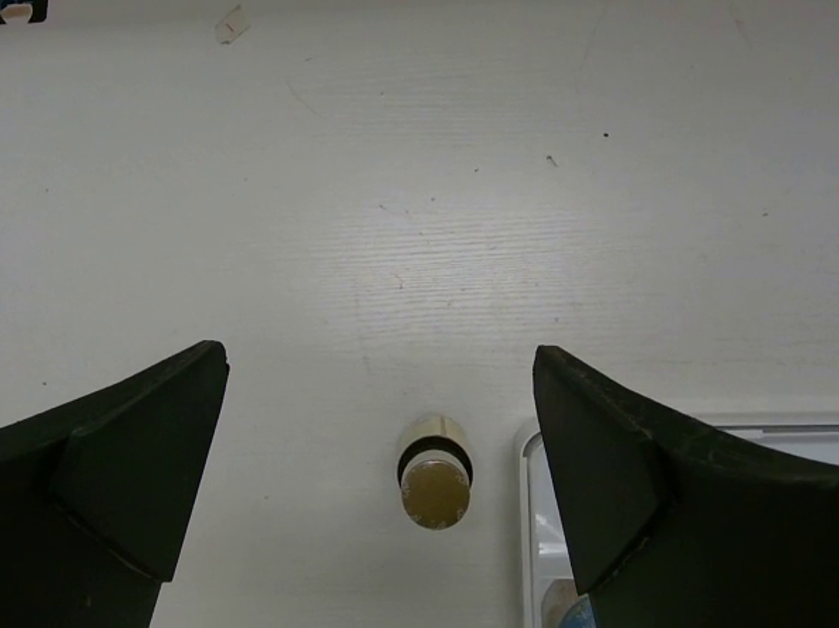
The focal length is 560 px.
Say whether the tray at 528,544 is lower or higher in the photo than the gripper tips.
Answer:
Lower.
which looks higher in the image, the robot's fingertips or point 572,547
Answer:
The robot's fingertips.
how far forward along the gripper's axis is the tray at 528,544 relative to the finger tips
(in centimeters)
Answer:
1.0 cm.
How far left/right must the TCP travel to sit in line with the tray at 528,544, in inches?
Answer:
3.3 in right.
